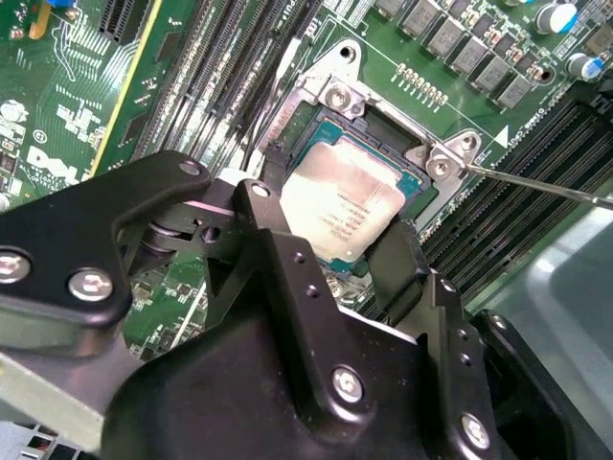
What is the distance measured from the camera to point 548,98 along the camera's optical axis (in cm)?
13.4

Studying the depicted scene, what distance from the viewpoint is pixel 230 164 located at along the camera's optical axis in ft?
0.48

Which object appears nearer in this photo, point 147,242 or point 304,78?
point 147,242

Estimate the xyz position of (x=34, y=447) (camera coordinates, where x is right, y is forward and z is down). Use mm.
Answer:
(-149, 208, 121)

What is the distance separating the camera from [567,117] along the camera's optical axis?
0.437 ft

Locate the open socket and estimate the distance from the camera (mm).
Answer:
(330,94), 129 mm

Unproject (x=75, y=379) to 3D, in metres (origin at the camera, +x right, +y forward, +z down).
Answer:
(-0.034, 0.056, 0.023)

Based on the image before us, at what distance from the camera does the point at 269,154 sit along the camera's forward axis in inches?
5.34

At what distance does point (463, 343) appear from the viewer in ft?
0.29

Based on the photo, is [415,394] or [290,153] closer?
[415,394]

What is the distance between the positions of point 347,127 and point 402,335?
0.253ft

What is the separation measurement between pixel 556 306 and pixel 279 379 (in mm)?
137

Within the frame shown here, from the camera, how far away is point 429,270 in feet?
0.41

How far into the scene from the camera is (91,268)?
63mm

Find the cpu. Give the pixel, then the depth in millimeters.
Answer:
[337, 203], 148 millimeters

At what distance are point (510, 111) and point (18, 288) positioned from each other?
15.1 centimetres

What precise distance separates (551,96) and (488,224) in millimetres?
52

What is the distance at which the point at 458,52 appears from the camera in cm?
12.2

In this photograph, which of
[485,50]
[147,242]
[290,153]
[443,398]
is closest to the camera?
[443,398]

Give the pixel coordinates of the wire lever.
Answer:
(546, 187)
